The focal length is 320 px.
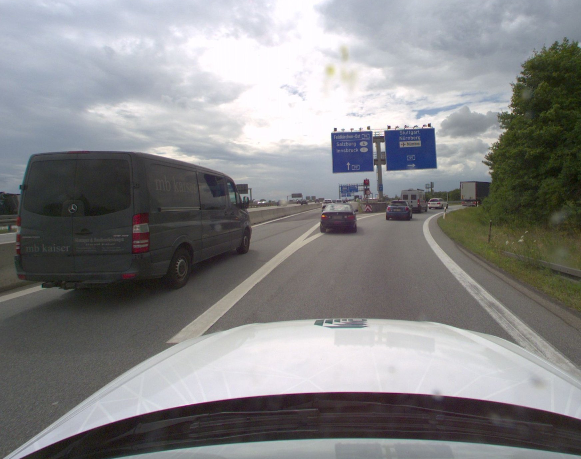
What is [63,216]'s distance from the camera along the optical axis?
4.01 metres

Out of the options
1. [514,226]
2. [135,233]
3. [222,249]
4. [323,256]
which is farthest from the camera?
[514,226]

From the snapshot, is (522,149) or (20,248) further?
(522,149)

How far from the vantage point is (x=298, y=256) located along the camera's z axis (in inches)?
346

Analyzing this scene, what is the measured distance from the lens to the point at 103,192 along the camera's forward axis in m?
4.39

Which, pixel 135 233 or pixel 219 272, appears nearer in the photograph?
pixel 135 233

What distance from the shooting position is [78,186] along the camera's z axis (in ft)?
13.2

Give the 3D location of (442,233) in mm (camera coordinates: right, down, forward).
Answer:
(6696, 199, 13404)

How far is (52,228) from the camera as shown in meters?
4.01

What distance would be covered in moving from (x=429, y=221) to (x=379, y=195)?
98.5 ft

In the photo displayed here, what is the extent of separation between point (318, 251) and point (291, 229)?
7.20 m

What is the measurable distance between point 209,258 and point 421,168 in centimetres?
4056

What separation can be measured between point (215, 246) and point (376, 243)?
18.7ft

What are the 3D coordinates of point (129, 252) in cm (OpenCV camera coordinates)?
(-209, 28, 474)

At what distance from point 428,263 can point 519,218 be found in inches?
478

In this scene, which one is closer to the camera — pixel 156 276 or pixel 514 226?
pixel 156 276

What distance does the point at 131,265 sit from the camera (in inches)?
194

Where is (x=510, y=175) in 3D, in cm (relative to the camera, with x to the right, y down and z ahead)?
(1136, -268, 1497)

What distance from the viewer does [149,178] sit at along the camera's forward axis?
5297mm

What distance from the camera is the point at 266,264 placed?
25.7ft

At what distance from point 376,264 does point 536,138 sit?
461 inches

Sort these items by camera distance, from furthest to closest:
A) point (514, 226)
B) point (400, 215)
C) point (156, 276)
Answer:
point (400, 215) → point (514, 226) → point (156, 276)

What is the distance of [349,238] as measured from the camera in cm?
1226
